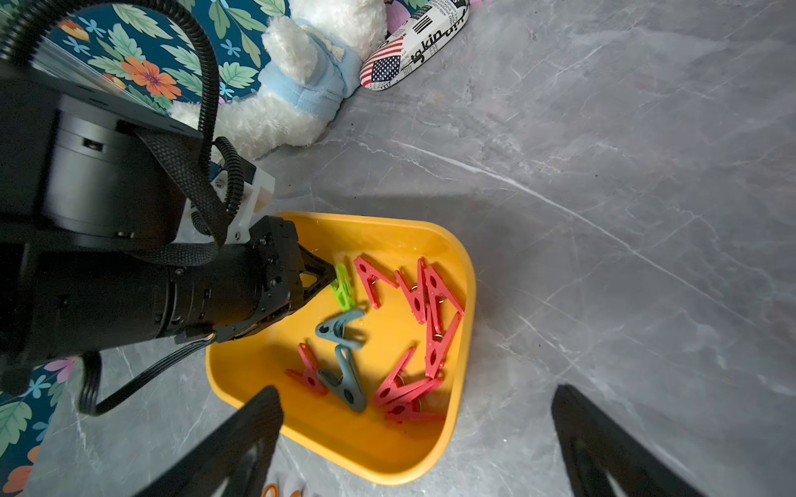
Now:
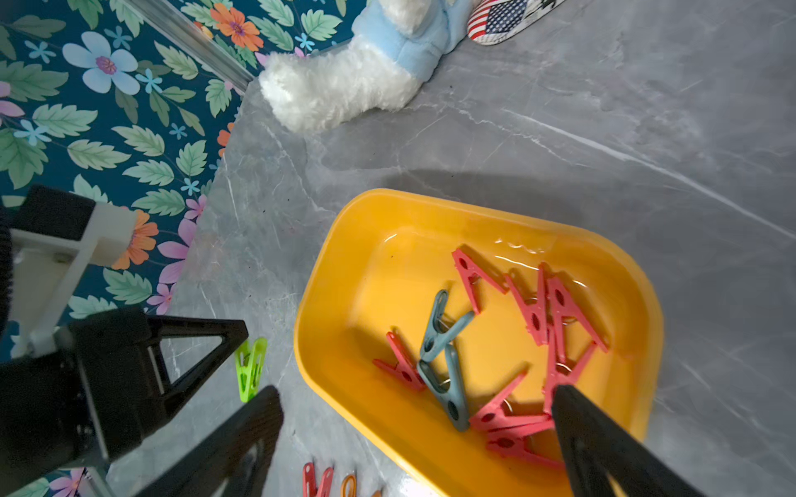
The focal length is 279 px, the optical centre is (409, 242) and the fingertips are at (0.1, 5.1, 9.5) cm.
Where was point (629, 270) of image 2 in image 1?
[458, 249]
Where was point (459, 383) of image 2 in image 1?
[352, 372]
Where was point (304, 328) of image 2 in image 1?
[219, 352]
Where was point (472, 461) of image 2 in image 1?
[375, 433]
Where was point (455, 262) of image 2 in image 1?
[357, 268]
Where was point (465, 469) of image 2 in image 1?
[370, 441]
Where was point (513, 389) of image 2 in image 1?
[405, 364]
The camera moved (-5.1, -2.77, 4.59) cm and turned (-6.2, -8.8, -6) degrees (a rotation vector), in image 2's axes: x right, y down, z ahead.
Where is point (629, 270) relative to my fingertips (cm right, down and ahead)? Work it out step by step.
Match in image 1: (458, 249)
Lens distortion: small
Corrected for the turn = (458, 249) rotated by (6.2, 8.8, 6) degrees = (504, 226)
Disparity in x = 504 − 629 = -125 px
Pixels from centre = 504 − 409 = 95 px
Depth = (focal length × move right − pixels from centre × move ahead) / disparity = (279 × (-5.1) − 95 × 4.59) / (-125) = (-1422.9 − 436.05) / (-125) = -1858.95 / (-125) = 14.9 cm
Right of the camera = (x − centre x) × depth / focal length = (629 − 409) × 14.9 / 279 = 11.7 cm
Down from the camera = (y − centre y) × depth / focal length = (270 − 242) × 14.9 / 279 = 1.5 cm
Offset = (right, down, depth) − fingertips = (11.7, 1.5, 14.9) − (0.1, 5.1, 9.5) = (11.6, -3.6, 5.4) cm
Between the fingers? no
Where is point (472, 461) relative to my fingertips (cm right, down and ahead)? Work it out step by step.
Match in image 1: (375, 433)
Lens distortion: small
Corrected for the turn = (375, 433) rotated by (6.2, 8.8, 6) degrees = (402, 388)
Disparity in y = 388 − 461 = -73 px
Pixels from centre = 388 − 242 = 146 px
Depth = (focal length × move down − pixels from centre × move ahead) / disparity = (279 × (-2.77) − 146 × 4.59) / (-73) = (-772.83 − 670.14) / (-73) = -1442.97 / (-73) = 19.8 cm
Right of the camera ≈ 4.5 cm
Down from the camera ≈ 14.6 cm
Offset = (right, down, depth) − fingertips = (4.5, 14.6, 19.8) − (0.1, 5.1, 9.5) = (4.4, 9.5, 10.3) cm
Between the fingers? no
